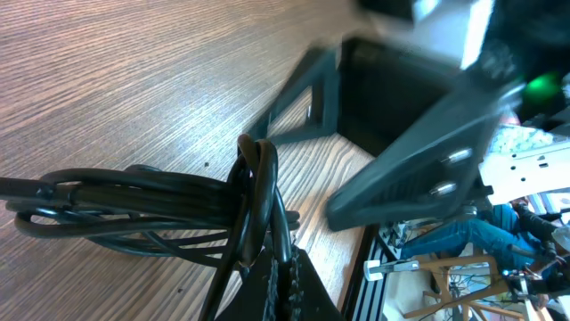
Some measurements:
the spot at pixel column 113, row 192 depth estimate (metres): 0.108
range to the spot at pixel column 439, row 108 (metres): 0.120
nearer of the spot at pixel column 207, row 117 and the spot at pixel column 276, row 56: spot at pixel column 207, row 117
